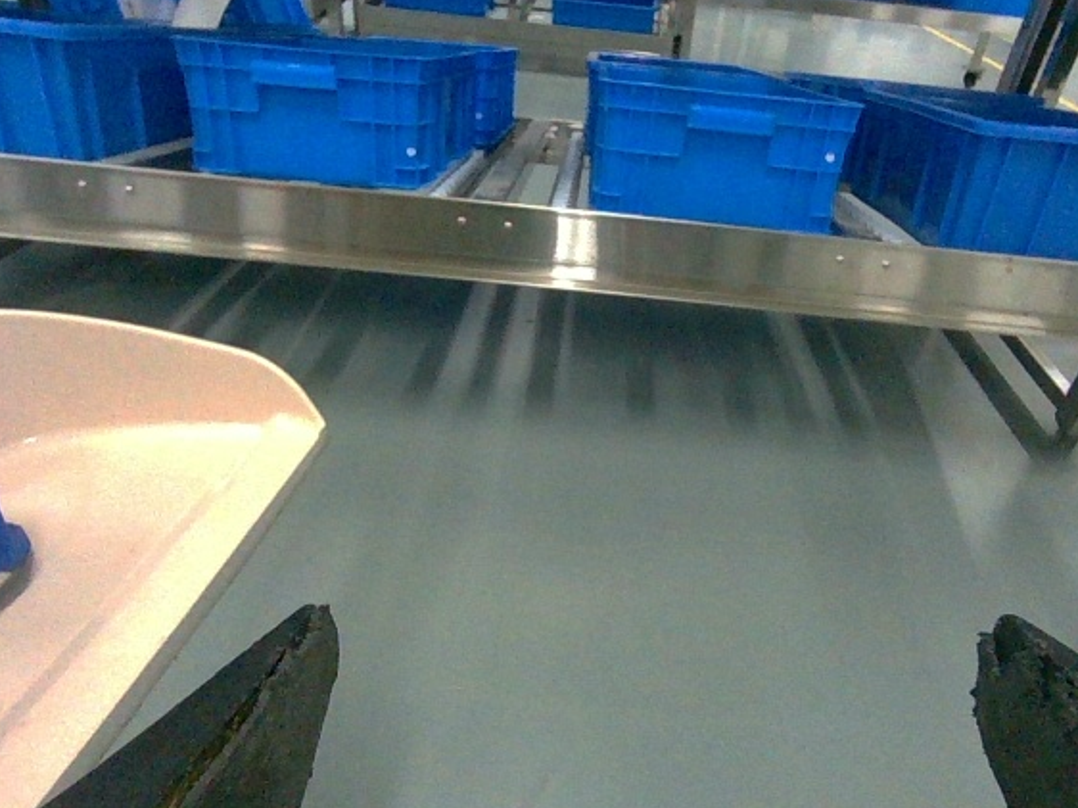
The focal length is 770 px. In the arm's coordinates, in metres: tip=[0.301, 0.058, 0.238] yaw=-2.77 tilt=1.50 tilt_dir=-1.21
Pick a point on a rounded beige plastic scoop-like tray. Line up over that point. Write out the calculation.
Rounded beige plastic scoop-like tray: at (144, 451)
Going straight down, the gripper lands: below the image
Offset right in the image ≈ -0.167 m
Offset up in the image ≈ 0.166 m
Image right, in the arm's axes = (cos(yaw), sin(yaw)) = (cos(-2.77), sin(-2.77)) = (-0.932, -0.363)
Image up, in the arm's axes = (-sin(yaw), cos(yaw)) = (0.363, -0.932)
Move = offset right * image right + offset up * image up = -0.167 * (-0.932, -0.363) + 0.166 * (0.363, -0.932) = (0.216, -0.094) m
Goal = tip + move = (0.301, 0.058) + (0.216, -0.094) = (0.517, -0.036) m
Distance to move = sqrt(0.216^2 + (-0.094)^2) = 0.236 m
Lined up to begin with (within 0.02 m)? 0.236 >= 0.02, so no
